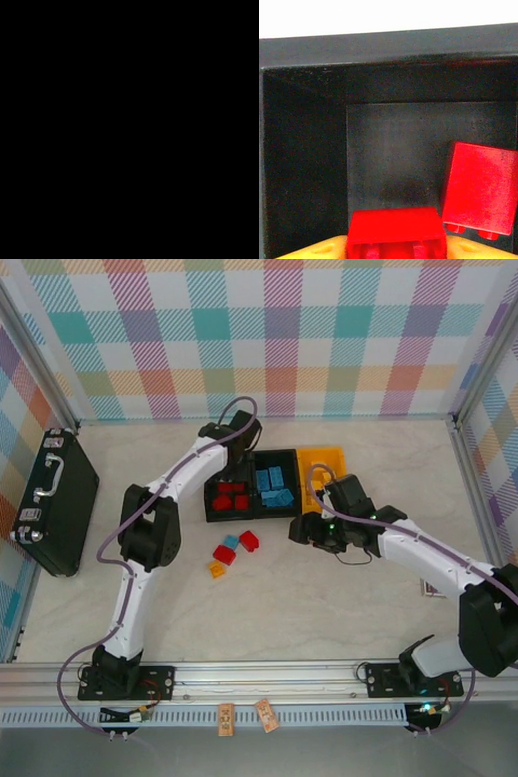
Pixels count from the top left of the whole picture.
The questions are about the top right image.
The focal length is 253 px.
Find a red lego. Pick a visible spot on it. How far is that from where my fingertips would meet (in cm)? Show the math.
Where the fingertips would meet: at (396, 249), depth ~ 9.3 cm
Red lego: at (395, 257), depth ~ 7.9 cm
Ahead = object depth - fingertip depth = 7.9 - 9.3 = -1.4 cm
Right of the fingertips ~ -0.1 cm
Down from the fingertips ~ -0.3 cm
Distance = sqrt(ahead**2 + right**2 + down**2) = sqrt((-1.4)**2 + (-0.1)**2 + (-0.3)**2) = 1.4 cm
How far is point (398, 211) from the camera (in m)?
0.094
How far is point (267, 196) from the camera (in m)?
0.082
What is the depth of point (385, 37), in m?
0.070
